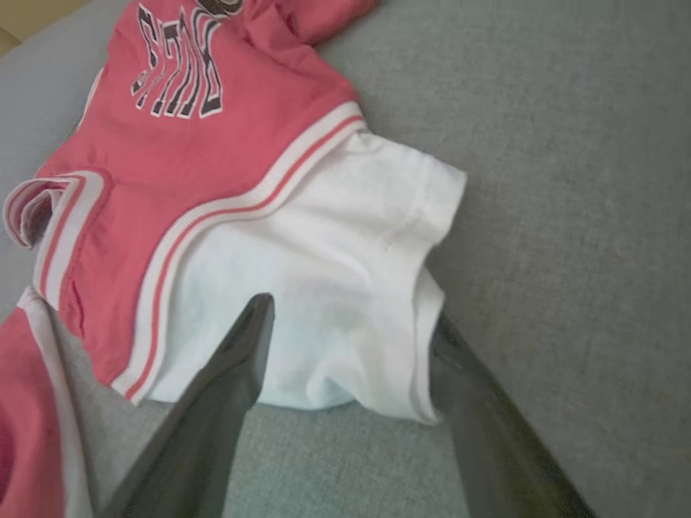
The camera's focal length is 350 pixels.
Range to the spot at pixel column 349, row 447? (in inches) around 4.0 in
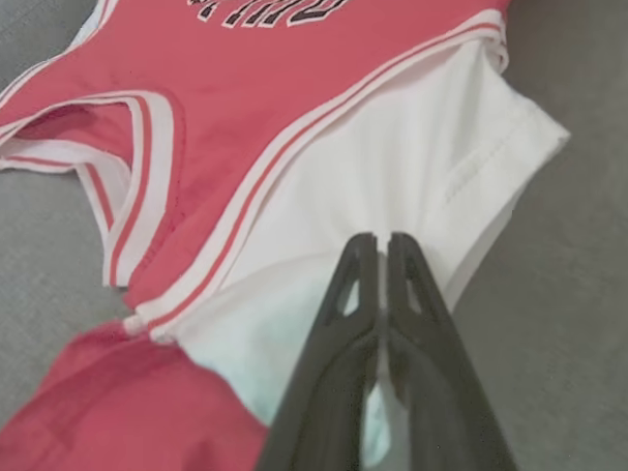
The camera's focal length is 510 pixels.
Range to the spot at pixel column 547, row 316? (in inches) around 7.2 in
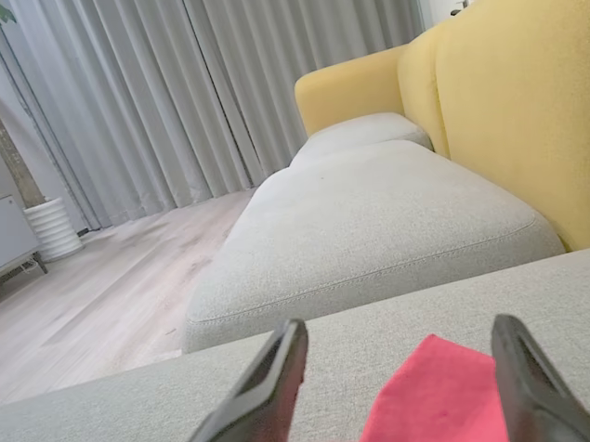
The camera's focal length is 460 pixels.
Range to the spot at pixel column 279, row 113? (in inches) around 143.5 in
